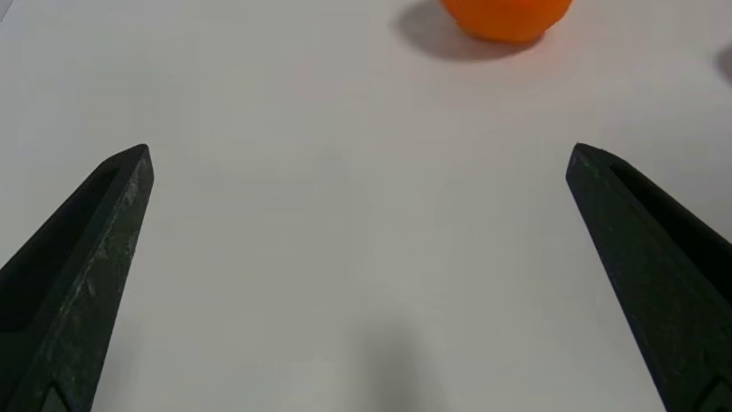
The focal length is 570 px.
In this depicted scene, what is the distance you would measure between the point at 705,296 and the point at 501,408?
0.422 ft

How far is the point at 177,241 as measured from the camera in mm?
268

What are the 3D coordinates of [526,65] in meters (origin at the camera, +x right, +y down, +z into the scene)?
(0.087, -0.077, 0.317)

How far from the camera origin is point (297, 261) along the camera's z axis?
25.1 cm

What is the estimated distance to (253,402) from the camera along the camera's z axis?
0.212 metres

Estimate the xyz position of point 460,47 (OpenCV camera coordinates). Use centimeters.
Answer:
(5.5, -9.3, 33.5)

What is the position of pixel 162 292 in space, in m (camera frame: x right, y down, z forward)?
(-0.091, 0.038, 0.250)

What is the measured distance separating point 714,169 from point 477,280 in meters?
0.114

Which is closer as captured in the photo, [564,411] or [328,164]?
[564,411]

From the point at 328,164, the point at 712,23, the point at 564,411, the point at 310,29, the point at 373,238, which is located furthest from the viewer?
the point at 310,29

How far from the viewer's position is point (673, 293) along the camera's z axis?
92 millimetres

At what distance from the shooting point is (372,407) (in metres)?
0.207

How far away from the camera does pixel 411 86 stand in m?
0.318

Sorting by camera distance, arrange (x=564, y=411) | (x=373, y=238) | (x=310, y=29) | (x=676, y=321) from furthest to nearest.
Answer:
(x=310, y=29) → (x=373, y=238) → (x=564, y=411) → (x=676, y=321)

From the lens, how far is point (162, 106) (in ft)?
1.118

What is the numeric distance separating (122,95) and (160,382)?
8.25 inches

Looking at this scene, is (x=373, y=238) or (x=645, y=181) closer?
(x=645, y=181)

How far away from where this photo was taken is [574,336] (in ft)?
0.704

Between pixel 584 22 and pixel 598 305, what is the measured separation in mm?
187

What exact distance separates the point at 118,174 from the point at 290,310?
0.462 feet

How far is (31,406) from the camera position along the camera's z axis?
6.7 cm

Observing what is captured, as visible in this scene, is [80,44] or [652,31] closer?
[652,31]

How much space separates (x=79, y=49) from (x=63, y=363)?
0.395m
